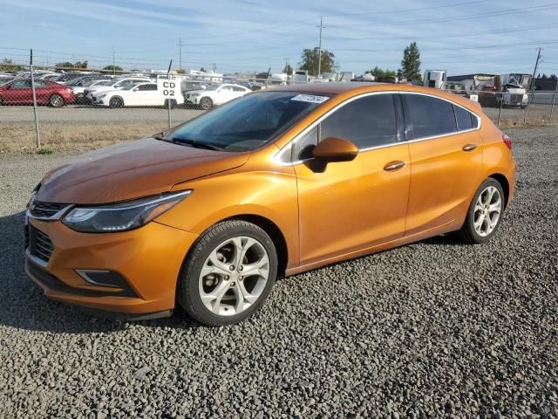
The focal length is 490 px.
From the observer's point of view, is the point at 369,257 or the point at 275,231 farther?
the point at 369,257

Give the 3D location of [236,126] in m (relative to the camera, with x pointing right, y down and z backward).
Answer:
(-0.35, -0.69, -4.04)

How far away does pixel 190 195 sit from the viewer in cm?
304

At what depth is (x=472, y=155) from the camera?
4.66 metres

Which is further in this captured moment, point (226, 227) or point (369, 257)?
point (369, 257)

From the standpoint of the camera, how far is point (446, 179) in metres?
4.43

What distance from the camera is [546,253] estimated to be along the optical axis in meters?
4.89

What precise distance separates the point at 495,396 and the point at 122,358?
215 centimetres

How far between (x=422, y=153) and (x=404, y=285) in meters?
1.15

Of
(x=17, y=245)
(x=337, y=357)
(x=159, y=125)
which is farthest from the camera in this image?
(x=159, y=125)

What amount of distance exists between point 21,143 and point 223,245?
9680 millimetres

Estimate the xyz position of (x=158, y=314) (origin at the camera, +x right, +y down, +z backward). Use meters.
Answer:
(-0.76, 0.66, -3.06)

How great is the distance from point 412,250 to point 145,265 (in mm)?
2910

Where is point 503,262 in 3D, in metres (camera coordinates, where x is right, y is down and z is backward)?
(2.14, 0.50, -4.62)

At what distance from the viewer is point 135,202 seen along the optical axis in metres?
2.96

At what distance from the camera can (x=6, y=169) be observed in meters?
8.40

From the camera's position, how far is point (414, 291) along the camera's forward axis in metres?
3.94

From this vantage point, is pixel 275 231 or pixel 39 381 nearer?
pixel 39 381

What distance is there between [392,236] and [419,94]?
1352mm

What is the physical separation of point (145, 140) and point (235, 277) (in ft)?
5.51

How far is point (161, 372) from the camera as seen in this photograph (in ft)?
9.22

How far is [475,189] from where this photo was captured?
15.6ft

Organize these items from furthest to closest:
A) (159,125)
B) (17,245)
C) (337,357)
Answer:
(159,125)
(17,245)
(337,357)
